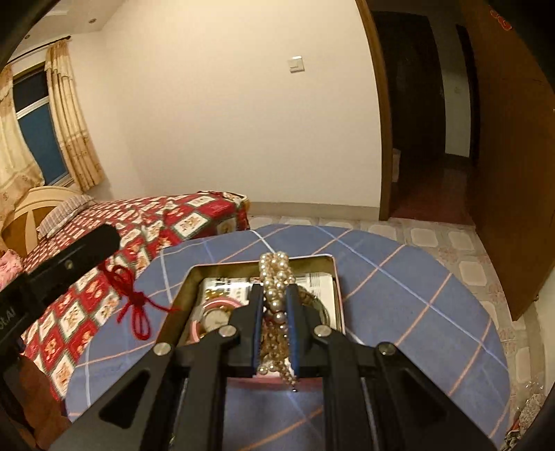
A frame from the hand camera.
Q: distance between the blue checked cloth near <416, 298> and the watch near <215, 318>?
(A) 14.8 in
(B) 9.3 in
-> B
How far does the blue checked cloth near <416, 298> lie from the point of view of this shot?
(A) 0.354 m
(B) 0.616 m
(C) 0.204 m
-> C
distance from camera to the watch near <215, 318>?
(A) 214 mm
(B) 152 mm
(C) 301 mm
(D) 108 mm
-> A
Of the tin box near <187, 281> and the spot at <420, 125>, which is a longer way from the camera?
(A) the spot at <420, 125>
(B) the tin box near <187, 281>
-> A
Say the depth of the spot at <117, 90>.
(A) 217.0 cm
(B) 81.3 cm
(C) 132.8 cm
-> C
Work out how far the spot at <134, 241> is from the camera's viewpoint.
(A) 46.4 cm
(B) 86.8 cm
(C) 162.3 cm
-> A
